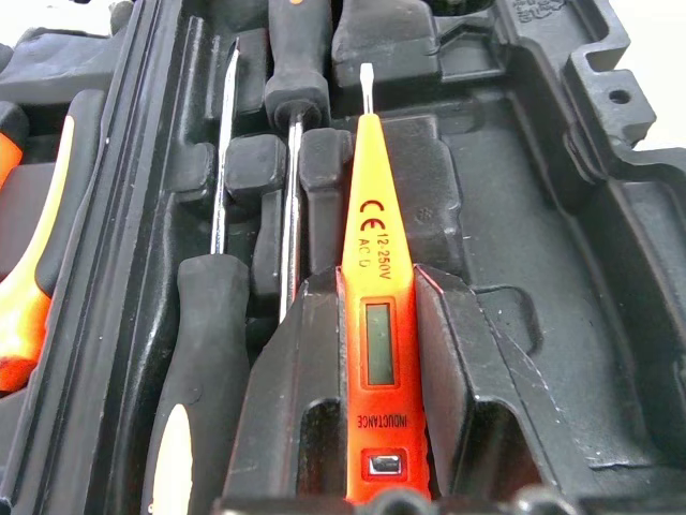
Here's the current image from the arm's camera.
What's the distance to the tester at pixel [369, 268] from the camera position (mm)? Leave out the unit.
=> 95
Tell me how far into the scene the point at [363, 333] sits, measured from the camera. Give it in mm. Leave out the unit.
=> 88
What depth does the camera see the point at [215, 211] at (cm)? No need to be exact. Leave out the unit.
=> 12
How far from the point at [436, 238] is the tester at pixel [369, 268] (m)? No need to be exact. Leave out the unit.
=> 0.02
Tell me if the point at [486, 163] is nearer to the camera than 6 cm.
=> no
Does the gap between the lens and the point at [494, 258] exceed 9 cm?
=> yes
